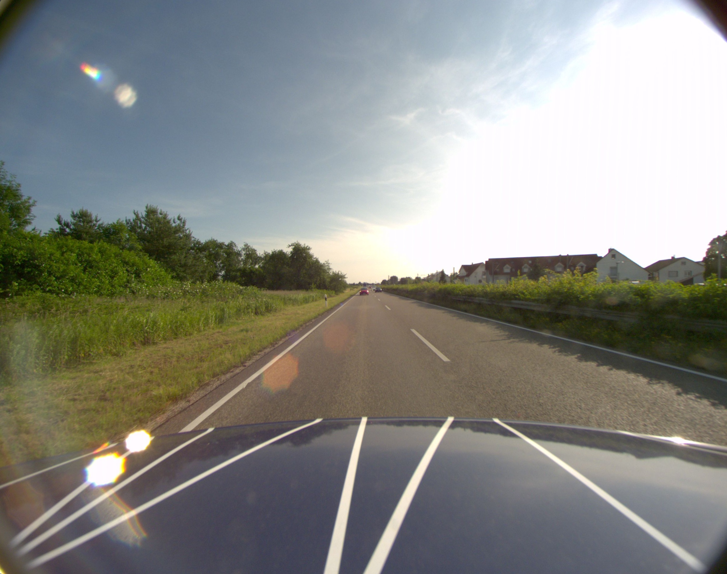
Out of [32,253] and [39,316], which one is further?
[32,253]

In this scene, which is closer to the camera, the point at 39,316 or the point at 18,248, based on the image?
the point at 39,316

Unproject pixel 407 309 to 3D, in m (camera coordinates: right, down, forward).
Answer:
(2.93, 1.37, 17.71)

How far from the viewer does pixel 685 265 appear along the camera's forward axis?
6509 cm

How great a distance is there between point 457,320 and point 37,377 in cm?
1302

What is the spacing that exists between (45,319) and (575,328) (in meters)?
16.5

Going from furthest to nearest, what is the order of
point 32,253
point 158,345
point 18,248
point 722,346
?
point 32,253
point 18,248
point 158,345
point 722,346

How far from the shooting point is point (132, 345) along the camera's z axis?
7.80 m

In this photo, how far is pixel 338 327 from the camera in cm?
1079

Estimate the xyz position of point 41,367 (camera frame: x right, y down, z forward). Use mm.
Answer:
(-7194, 1732, 5680)

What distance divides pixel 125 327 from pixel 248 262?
55.1m

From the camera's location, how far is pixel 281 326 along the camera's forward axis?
36.7 feet

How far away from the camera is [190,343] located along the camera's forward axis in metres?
8.86

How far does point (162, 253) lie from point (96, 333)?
24.5 meters

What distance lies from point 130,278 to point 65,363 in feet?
57.3

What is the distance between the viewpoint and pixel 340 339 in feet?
27.4

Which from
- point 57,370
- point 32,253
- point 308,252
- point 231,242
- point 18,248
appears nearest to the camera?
point 57,370

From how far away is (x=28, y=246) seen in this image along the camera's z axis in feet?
44.4

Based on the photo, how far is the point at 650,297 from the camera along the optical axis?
5.75 metres

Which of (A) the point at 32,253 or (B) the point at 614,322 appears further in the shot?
(A) the point at 32,253

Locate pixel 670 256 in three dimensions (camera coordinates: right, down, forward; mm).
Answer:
(83298, -8963, 69608)

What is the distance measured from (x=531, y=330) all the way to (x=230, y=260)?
58611 millimetres

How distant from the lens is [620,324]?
6.36 meters
